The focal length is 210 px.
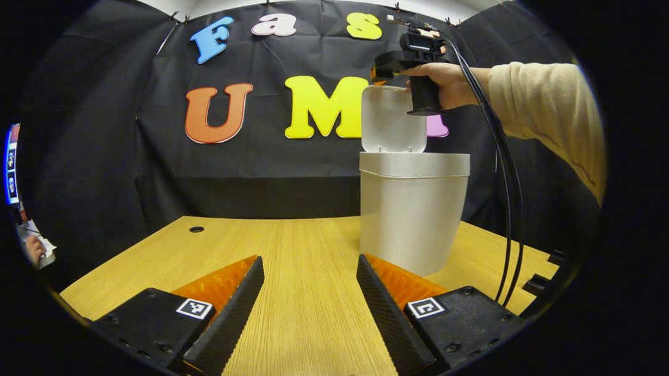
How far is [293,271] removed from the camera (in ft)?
1.186

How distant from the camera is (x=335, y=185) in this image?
2.319 ft

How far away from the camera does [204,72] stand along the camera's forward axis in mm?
579

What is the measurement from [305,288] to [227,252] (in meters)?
0.222

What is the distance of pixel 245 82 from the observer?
25.22 inches

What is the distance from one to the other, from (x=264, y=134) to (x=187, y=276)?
586 millimetres

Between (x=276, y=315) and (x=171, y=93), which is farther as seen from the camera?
(x=171, y=93)

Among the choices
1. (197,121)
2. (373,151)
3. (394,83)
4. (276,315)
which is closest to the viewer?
(276,315)

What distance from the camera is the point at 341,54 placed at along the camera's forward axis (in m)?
0.699

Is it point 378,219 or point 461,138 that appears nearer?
point 378,219

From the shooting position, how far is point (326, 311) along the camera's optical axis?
252mm

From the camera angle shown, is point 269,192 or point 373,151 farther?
point 269,192

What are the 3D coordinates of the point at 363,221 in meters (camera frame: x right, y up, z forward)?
(0.063, -0.080, 0.419)

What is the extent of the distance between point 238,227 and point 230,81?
0.644 metres

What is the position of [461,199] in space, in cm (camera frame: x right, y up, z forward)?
(22.3, -2.6, 30.4)

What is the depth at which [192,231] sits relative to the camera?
0.478 metres

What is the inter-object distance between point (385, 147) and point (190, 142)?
695 mm

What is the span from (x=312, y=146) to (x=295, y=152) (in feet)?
0.223

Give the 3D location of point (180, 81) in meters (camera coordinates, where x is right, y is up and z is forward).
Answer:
(-0.638, 0.510, 0.550)

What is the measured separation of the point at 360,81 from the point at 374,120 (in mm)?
433

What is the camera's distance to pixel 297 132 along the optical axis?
0.696m

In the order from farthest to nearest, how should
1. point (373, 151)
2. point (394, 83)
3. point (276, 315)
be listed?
point (394, 83), point (373, 151), point (276, 315)

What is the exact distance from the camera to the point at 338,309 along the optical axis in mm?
259
